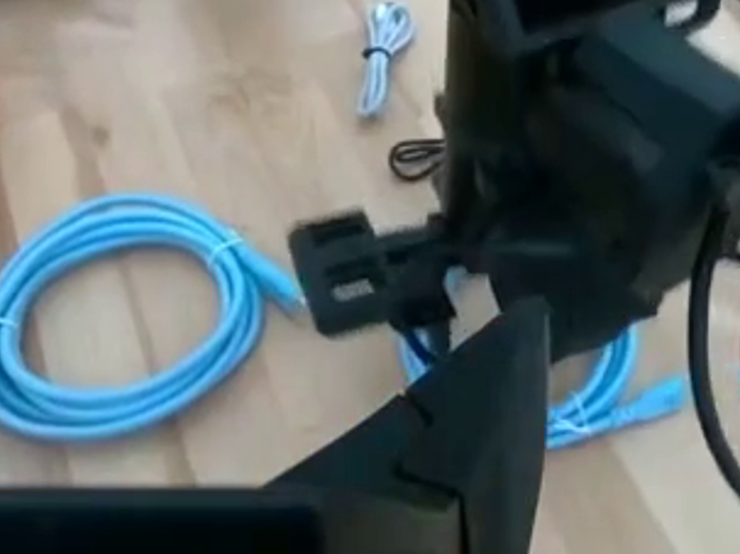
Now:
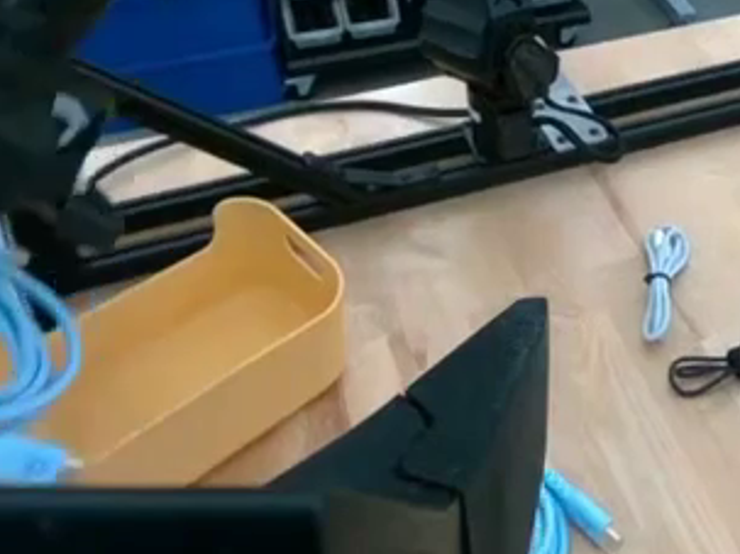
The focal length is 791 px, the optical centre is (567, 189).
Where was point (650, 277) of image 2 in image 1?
[369, 51]
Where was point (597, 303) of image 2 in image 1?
[309, 78]
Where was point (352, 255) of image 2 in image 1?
[13, 20]
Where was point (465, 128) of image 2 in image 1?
out of view
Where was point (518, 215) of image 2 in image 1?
out of view
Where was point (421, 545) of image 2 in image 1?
on the gripper
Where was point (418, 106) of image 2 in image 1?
out of view
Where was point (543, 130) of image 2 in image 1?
out of view
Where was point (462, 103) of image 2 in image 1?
out of view
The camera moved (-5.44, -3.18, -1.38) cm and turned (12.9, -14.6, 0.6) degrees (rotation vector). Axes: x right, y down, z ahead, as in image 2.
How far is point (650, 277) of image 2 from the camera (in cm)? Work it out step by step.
Match in image 1: (369, 51)
Lens distortion: small
With the camera's turn undone = (369, 51) rotated by (-12.9, 14.6, -0.6) degrees = (576, 234)
Shift in x = 576 − 650 = -74 px
Pixels from centre = 576 − 567 = 9 px
Depth = (focal length × move right − pixels from centre × move ahead) / shift = (791 × (-5.44) − 9 × (-1.38)) / (-74) = (-4303.04 − (-12.42)) / (-74) = -4290.62 / (-74) = 58.0 cm
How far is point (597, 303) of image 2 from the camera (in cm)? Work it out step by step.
Match in image 1: (309, 78)
Lens distortion: small
With the camera's turn undone = (309, 78) rotated by (-12.9, 14.6, -0.6) degrees = (521, 260)
Shift in x = 521 − 597 = -76 px
Pixels from centre = 521 − 567 = -46 px
Depth = (focal length × move right − pixels from centre × move ahead) / shift = (791 × (-5.44) − (-46) × (-1.38)) / (-76) = (-4303.04 − 63.48) / (-76) = -4366.52 / (-76) = 57.5 cm
